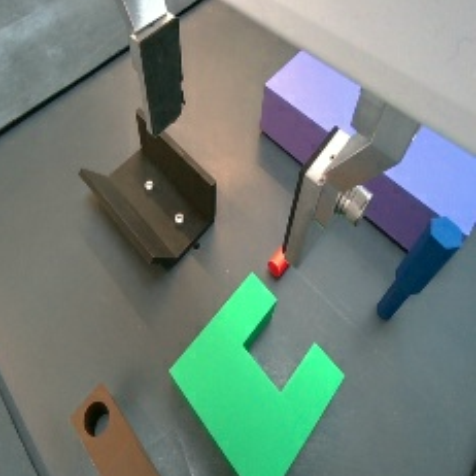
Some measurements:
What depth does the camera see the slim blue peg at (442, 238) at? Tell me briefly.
The depth is 8.9 in.
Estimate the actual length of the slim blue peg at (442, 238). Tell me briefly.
Roughly 3.8 in at its longest.
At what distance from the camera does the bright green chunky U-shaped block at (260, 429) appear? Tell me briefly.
Looks like 9.3 in.
